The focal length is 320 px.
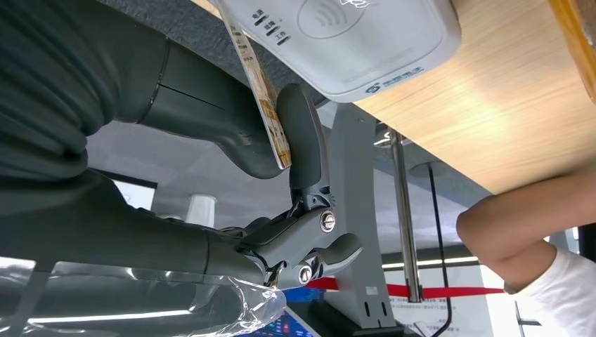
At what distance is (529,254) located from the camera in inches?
19.73

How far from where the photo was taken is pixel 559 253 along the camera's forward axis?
510mm

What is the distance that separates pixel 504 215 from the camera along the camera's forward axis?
1.455 ft

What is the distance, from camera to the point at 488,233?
0.466 metres

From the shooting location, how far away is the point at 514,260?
505 mm
